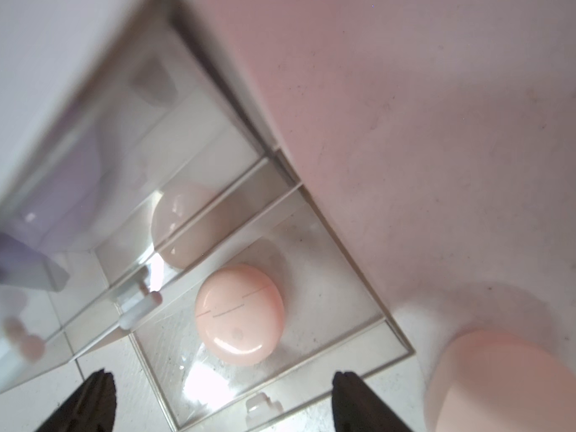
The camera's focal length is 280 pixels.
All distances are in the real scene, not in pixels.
Query: What's the length of the vector from the spot at (x=455, y=413) to the spot at (x=361, y=339)? Answer in a sentence.
Result: It comes to 4.3 cm.
Query: Tell me by how much the spot at (x=319, y=63) is farther from the camera than the spot at (x=455, y=413). Tell me briefly.
Result: 4.2 cm.
Query: Compute the depth of the spot at (x=361, y=339) in camera coordinates. Answer in a sentence.
Result: The depth is 15.4 cm.
Query: Would the spot at (x=475, y=308) be more than 10 cm from the camera in this shot?
Result: Yep
Query: Can you tell how far the spot at (x=500, y=150) is from the camera? Answer in a sentence.
Result: The camera is 15.1 cm from the spot at (x=500, y=150).
Query: Tell me if the spot at (x=536, y=148) is nearer to the camera than 27 cm.
Result: Yep
